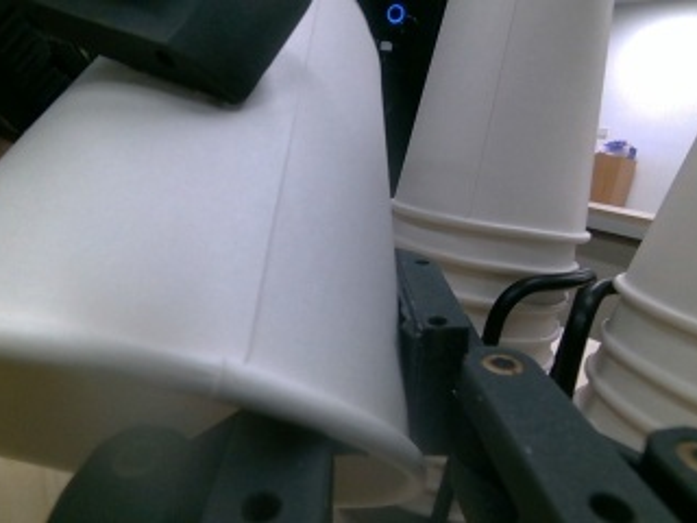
What distance is pixel <676, 258> from the camera at in centimeters?
Answer:
13.9 cm
Distance from camera: which is greater, pixel <600, 31> or pixel <173, 94>?
Answer:
pixel <600, 31>
Can you tell if pixel <227, 275> is more than 3 cm away from the camera?
Answer:
yep
distance from camera to pixel <382, 362> in centimeters?
Answer:
7.6 cm
So how far is pixel <51, 171> from pixel <173, 94> in centimeters?
Answer:
2.3 cm
Find the depth of pixel <51, 171>. Give it in centimeters.
Answer:
6.6 cm
